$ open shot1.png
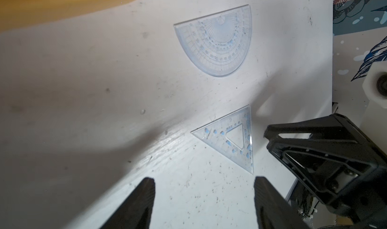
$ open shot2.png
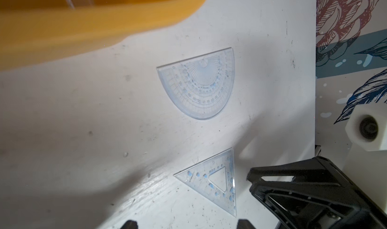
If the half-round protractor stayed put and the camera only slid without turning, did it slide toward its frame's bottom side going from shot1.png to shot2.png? no
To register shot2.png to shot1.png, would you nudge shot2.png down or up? up
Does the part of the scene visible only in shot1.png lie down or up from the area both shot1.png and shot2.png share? down
